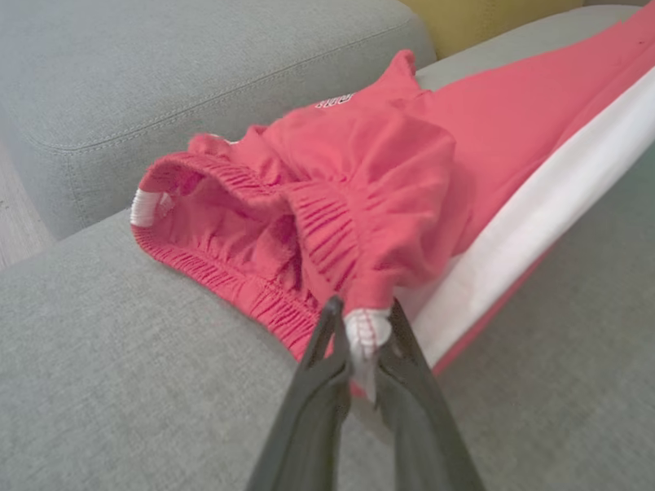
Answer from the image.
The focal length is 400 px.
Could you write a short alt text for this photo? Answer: A dark gripper pinches a red garment with a white stripe on grey upholstery.
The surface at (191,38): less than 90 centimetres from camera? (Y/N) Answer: Y
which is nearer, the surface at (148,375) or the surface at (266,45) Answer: The surface at (148,375)
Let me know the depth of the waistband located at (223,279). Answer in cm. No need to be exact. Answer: 19 centimetres
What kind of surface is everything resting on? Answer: Grey upholstered fabric
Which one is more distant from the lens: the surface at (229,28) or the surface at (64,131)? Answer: The surface at (229,28)
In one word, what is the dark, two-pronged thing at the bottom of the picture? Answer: Gripper
